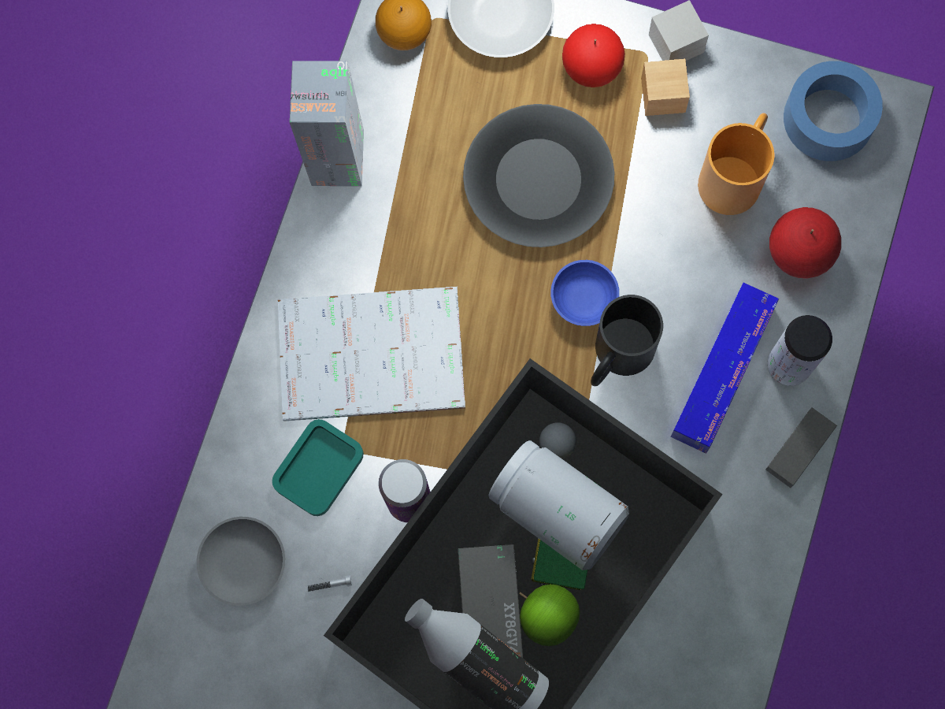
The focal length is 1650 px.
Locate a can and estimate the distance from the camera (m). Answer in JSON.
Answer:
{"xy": [403, 488], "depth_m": 1.805}

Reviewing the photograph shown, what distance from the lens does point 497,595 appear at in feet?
6.009

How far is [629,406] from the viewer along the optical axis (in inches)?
77.08

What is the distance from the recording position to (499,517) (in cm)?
192.7

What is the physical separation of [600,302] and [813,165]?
0.316 metres

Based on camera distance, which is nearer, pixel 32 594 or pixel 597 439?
pixel 597 439

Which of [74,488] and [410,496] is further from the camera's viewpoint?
[74,488]

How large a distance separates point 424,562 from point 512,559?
0.127m

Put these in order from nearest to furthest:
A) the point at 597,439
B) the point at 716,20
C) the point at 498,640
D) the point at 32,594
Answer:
the point at 498,640 → the point at 597,439 → the point at 32,594 → the point at 716,20

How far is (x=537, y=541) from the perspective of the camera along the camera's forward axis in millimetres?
1919

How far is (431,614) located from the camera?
5.777ft

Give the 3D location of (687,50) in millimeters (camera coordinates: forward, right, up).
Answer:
(2025, 264, 373)

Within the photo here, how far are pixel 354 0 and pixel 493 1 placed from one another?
807 mm

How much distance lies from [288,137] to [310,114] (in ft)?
3.171

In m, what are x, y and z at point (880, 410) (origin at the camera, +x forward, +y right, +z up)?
(2.648, 0.654, -0.090)

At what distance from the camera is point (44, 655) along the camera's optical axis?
258.7 cm

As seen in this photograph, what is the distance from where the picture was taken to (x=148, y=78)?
110.62 inches

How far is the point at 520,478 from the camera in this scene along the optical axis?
1.805 m
